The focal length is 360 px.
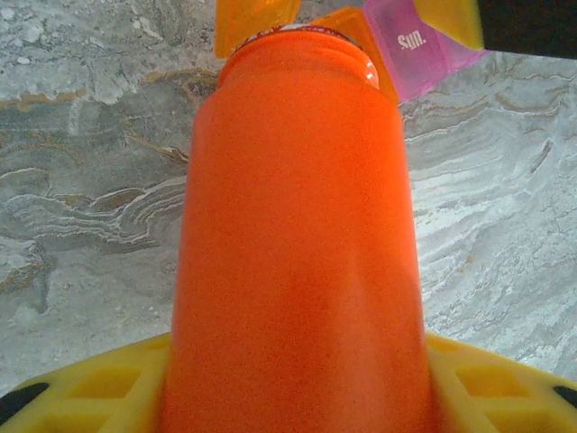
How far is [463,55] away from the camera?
0.144 m

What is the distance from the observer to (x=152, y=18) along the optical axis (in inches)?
4.73

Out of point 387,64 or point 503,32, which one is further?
point 387,64

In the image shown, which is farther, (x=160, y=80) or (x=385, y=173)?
(x=160, y=80)

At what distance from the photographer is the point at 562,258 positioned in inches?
8.48

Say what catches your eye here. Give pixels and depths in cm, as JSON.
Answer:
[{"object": "orange bottle", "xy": [293, 226], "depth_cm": 5.8}]

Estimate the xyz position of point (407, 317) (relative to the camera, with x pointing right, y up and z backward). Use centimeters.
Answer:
(2.0, -1.8, -6.2)

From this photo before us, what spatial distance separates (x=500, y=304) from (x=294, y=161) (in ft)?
0.617

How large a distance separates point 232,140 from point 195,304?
0.098 ft

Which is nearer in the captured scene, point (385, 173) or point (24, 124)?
point (385, 173)

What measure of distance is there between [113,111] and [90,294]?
6.2 centimetres

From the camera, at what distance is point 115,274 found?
0.398 ft

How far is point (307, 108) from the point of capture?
0.065 meters

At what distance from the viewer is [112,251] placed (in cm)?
12.0

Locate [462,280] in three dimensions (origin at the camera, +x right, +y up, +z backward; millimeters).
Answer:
(88, -33, -184)

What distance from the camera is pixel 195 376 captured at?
0.055m

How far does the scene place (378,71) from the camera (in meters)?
0.130

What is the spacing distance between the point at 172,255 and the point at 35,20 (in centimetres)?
8.5
